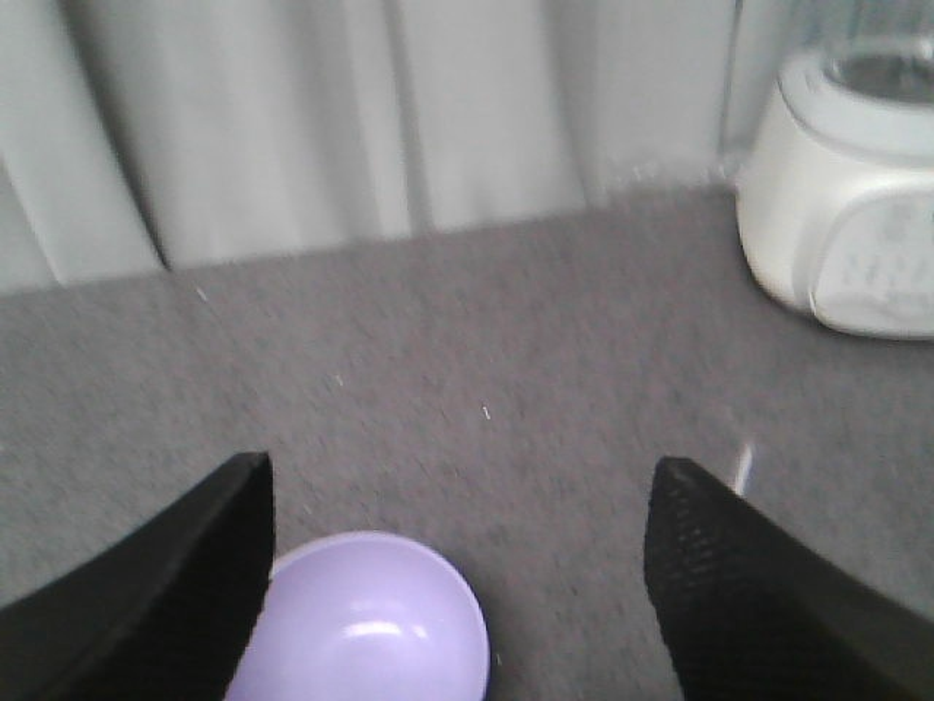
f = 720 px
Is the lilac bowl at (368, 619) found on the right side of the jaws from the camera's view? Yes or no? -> No.
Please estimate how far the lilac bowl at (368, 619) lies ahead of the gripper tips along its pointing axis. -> 0.224 metres.
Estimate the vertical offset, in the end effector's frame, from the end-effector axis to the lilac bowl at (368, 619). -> Down: 0.233 metres.
